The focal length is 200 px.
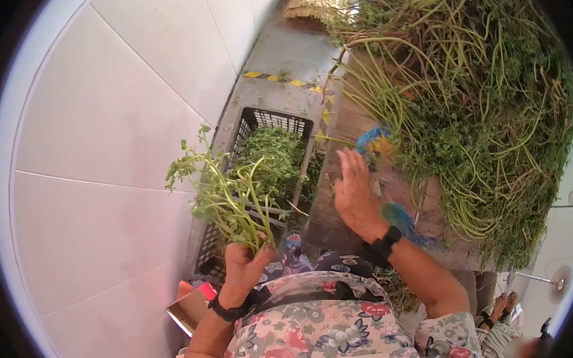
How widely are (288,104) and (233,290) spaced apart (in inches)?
44.50

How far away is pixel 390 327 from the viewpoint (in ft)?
0.578

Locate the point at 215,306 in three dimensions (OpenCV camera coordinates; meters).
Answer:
(-0.120, 0.209, 0.264)

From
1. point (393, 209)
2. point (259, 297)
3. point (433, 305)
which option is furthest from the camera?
point (393, 209)

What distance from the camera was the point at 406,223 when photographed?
365 millimetres

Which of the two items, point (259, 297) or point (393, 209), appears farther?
point (393, 209)

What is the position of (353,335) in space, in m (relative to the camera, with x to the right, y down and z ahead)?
(0.082, 0.196, 0.180)

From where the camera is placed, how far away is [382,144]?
37.9 centimetres

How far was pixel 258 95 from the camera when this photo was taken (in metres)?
1.188

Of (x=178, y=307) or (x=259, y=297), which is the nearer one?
(x=259, y=297)

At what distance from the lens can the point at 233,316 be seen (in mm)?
263

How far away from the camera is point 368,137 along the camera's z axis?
382mm

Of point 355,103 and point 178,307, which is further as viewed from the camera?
point 178,307

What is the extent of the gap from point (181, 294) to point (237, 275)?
0.985m

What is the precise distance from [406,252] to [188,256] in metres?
1.219

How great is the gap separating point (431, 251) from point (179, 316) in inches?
52.61

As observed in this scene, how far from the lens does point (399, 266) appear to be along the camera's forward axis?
0.848ft

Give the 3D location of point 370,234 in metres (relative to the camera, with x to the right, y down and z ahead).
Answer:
(0.138, 0.092, 0.297)

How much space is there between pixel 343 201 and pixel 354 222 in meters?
0.041

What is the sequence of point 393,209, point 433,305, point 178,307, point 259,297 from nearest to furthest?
point 433,305 → point 259,297 → point 393,209 → point 178,307

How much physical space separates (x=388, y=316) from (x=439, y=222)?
29.2 cm

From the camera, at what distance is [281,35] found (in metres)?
1.237

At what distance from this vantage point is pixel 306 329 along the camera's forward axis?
0.211m
